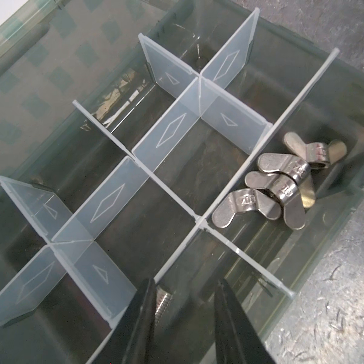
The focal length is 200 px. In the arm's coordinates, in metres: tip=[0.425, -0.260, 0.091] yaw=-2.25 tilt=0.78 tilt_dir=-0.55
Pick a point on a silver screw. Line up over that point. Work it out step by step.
Silver screw: at (163, 298)
Spot straight below the gripper: (193, 273)
Offset right in the picture: about -0.023 m
Offset up in the picture: about -0.018 m
Picture right, in the arm's axes = (cos(yaw), sin(yaw)) = (cos(-2.25), sin(-2.25)) = (-0.628, -0.778)
Picture up, in the arm's axes = (-sin(yaw), cos(yaw)) = (0.778, -0.628)
Move = offset right * picture right + offset up * picture up = -0.023 * (-0.628, -0.778) + (-0.018) * (0.778, -0.628) = (0.000, 0.029) m
Goal = tip + move = (0.425, -0.260) + (0.000, 0.029) = (0.425, -0.231) m
Distance to move = sqrt(0.000^2 + 0.029^2) = 0.029 m
Already lined up (within 0.02 m)? 0.029 >= 0.02, so no
